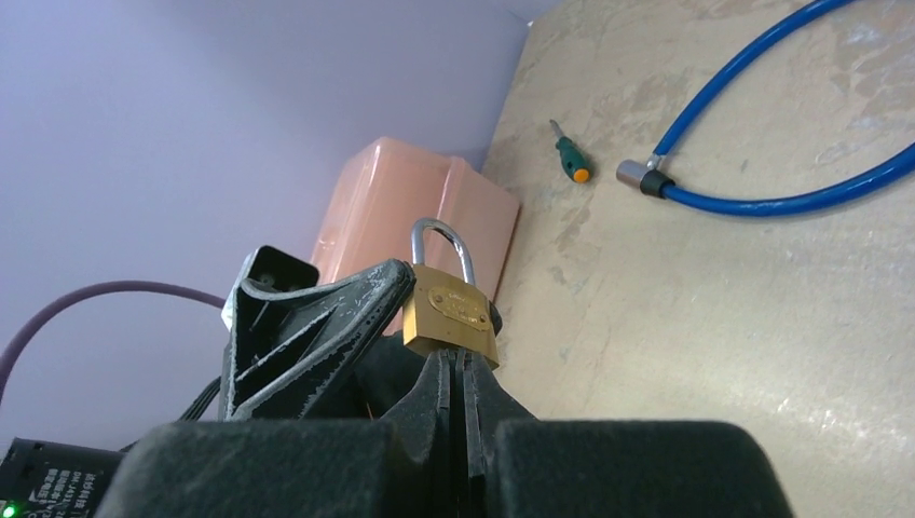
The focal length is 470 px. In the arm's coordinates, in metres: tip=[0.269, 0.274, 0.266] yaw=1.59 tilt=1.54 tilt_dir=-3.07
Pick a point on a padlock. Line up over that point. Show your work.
Padlock: at (446, 307)
Going straight down, the gripper lands at: (855, 469)
Offset right in the image: about -0.004 m
Offset up in the image: about 0.016 m
Image right, in the arm's axes = (cos(yaw), sin(yaw)) = (cos(1.59), sin(1.59)) = (-0.019, 1.000)
Image up, in the arm's axes = (-sin(yaw), cos(yaw)) = (-1.000, -0.019)
Move = offset right * image right + offset up * image up = -0.004 * (-0.019, 1.000) + 0.016 * (-1.000, -0.019) = (-0.016, -0.004) m
New position = tip + move = (0.269, 0.274) + (-0.016, -0.004) = (0.253, 0.270) m
Distance to move = sqrt((-0.016)^2 + (-0.004)^2) = 0.016 m
Lined up to begin with (within 0.02 m)? 0.016 < 0.02, so yes
